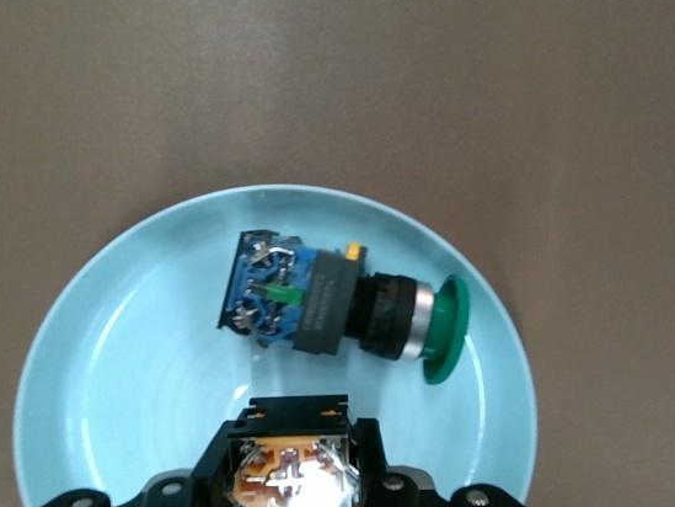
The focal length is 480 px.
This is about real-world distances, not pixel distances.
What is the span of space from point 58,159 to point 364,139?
0.112m

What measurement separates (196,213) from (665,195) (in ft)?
0.578

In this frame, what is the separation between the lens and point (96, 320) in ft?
0.561

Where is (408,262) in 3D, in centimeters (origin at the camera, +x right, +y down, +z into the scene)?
(2.5, 0.3, 17.0)

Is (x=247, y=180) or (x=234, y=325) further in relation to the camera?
(x=247, y=180)

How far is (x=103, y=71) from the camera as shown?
0.555 ft

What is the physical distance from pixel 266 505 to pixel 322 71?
0.470ft

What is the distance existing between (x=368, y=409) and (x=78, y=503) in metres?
0.105

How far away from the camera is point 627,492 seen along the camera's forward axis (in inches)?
7.71

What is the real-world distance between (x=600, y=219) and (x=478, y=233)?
4.8cm

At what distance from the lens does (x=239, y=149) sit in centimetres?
17.5

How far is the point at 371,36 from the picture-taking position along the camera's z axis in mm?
173

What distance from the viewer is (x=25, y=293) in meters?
0.175

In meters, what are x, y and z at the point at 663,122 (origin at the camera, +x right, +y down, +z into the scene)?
(0.123, -0.049, 0.182)

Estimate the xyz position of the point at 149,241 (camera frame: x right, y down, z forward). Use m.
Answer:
(-0.065, -0.004, 0.163)

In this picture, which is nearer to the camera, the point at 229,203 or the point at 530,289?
the point at 229,203

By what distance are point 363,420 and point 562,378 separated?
0.285ft

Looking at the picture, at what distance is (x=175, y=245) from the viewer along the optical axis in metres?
0.169

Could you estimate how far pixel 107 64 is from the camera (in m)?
0.169

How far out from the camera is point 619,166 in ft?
0.599
